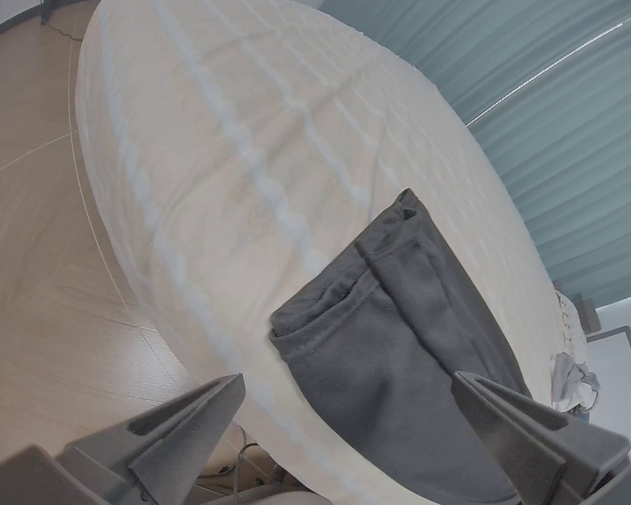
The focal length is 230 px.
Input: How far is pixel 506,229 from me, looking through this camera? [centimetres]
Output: 50.4
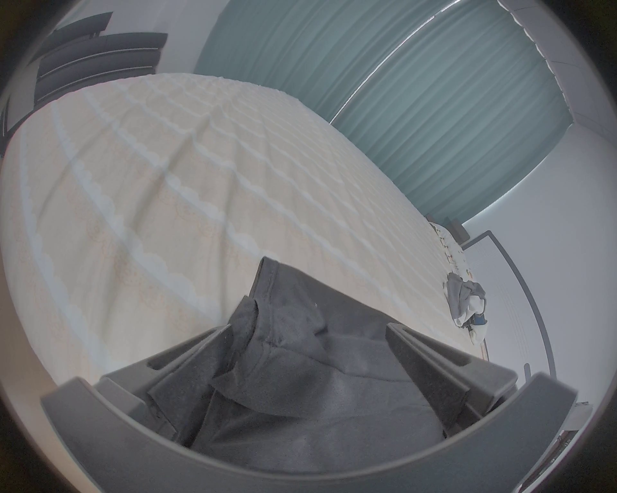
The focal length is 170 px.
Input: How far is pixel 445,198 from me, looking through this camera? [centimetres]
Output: 135.1
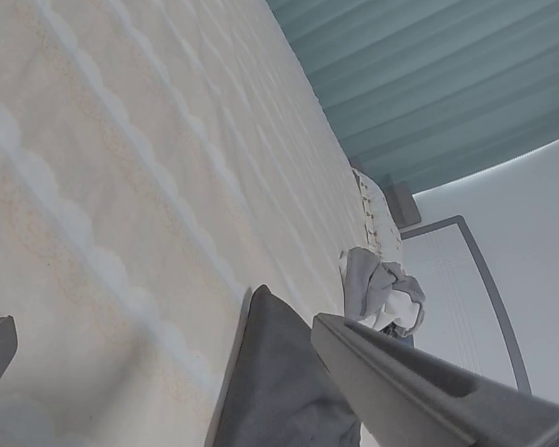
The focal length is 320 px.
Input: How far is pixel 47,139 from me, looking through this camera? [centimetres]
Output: 11.5
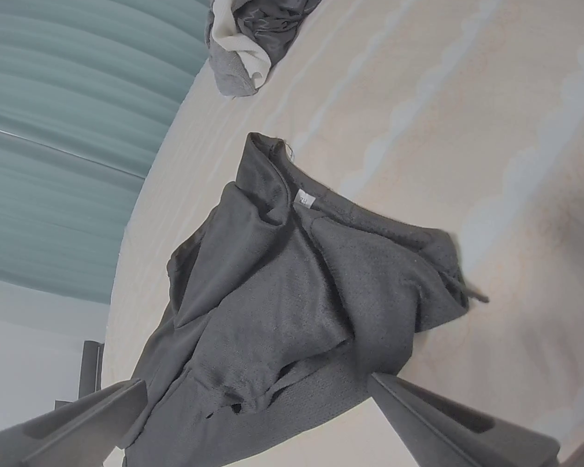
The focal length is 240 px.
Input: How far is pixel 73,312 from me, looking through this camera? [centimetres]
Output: 171.1
